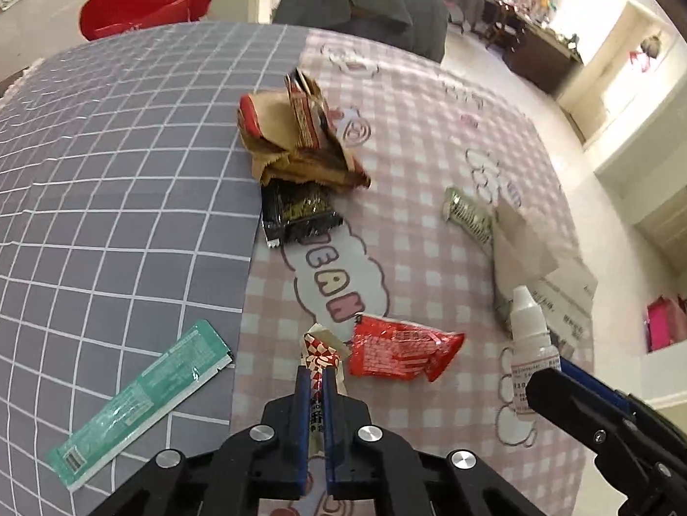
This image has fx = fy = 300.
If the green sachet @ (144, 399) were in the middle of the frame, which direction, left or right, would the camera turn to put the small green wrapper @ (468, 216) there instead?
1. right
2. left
1

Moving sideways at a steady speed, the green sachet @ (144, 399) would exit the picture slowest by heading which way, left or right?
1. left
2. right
2

